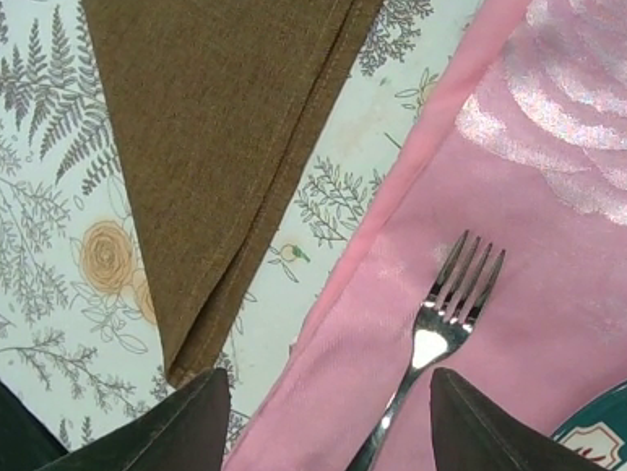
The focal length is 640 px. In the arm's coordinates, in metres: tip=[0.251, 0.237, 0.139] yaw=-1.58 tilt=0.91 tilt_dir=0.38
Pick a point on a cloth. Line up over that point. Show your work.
Cloth: pixel (229, 13)
Spot straight below the gripper: (463, 334)
Gap right in the picture ≈ -0.110 m
Gap up in the picture ≈ 0.145 m
Picture right, in the arm's axes = (cos(yaw), sin(yaw)) = (cos(-1.58), sin(-1.58)) = (-0.009, -1.000)
Picture up, in the arm's axes = (-sin(yaw), cos(yaw)) = (1.000, -0.009)
Move = gap right × picture right + gap up × picture up = -0.110 × (-0.009, -1.000) + 0.145 × (1.000, -0.009) = (0.146, 0.109) m
Target = tip + move = (0.251, 0.237) + (0.146, 0.109) = (0.397, 0.346) m
Length of the move = √(0.146² + 0.109²) = 0.182 m
Lined up to begin with (within 0.02 m)? 0.182 ≥ 0.02, so no
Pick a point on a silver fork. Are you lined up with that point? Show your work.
Silver fork: pixel (447, 319)
Spot straight below the gripper: (463, 334)
Gap right in the picture ≈ -0.007 m
Gap up in the picture ≈ 0.007 m
Picture right, in the arm's axes = (cos(yaw), sin(yaw)) = (cos(-1.58), sin(-1.58)) = (-0.009, -1.000)
Picture up, in the arm's axes = (-sin(yaw), cos(yaw)) = (1.000, -0.009)
Move = gap right × picture right + gap up × picture up = -0.007 × (-0.009, -1.000) + 0.007 × (1.000, -0.009) = (0.007, 0.007) m
Target = tip + move = (0.251, 0.237) + (0.007, 0.007) = (0.258, 0.244) m
Length of the move = √(0.007² + 0.007²) = 0.010 m
Lined up (within 0.02 m)? 0.010 < 0.02, so yes
